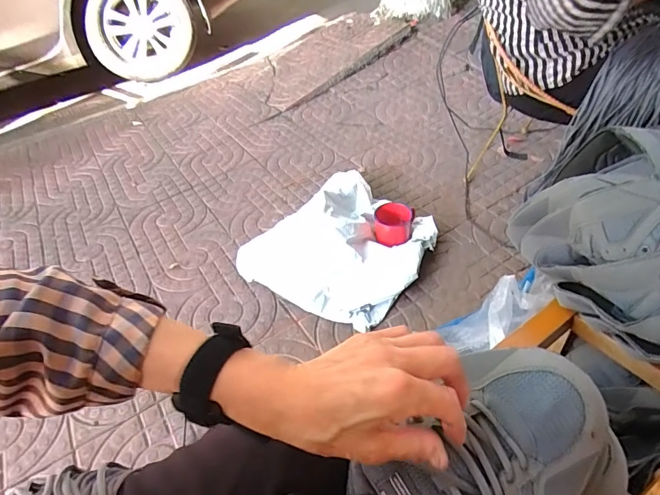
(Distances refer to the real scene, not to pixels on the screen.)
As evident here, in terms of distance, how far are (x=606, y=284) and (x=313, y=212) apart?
71.9 centimetres

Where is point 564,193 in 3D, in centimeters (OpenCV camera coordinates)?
(28.5, -6.6, 51.2)

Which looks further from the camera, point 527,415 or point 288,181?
point 288,181

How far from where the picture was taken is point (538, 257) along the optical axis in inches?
22.48

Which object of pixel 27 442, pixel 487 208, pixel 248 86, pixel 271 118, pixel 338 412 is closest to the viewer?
pixel 338 412

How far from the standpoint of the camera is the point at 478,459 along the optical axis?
0.314 meters

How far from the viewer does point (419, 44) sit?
6.434ft

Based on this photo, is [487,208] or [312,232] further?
[487,208]

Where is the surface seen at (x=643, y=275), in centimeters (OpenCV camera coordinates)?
(32.3, 2.9, 43.5)

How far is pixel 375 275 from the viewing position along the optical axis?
1.002 meters

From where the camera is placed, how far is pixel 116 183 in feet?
5.310

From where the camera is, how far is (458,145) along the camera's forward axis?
1421 millimetres

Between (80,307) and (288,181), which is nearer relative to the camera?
(80,307)

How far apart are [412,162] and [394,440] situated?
48.82 inches

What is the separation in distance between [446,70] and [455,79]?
55 mm

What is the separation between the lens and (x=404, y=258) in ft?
3.343

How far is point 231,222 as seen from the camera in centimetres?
131.5

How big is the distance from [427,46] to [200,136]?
43.87 inches

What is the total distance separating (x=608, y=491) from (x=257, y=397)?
31.5cm

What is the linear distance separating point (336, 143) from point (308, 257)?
697mm

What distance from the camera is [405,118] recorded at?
5.309ft

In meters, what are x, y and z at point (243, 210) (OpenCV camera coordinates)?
(-0.279, -0.120, 1.352)

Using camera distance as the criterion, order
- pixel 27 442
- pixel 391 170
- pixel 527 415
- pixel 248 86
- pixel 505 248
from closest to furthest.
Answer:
pixel 527 415
pixel 27 442
pixel 505 248
pixel 391 170
pixel 248 86
